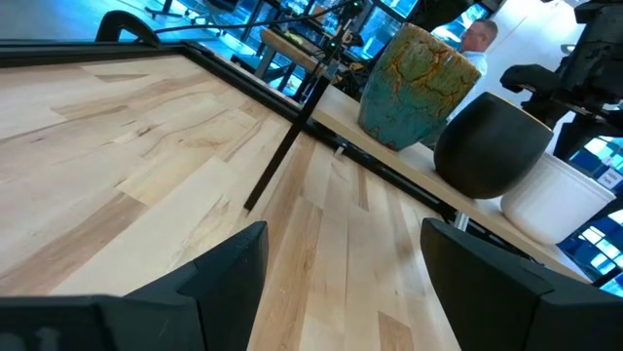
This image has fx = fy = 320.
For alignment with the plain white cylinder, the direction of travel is right.
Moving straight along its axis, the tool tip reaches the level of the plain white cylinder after 9.7 inches.
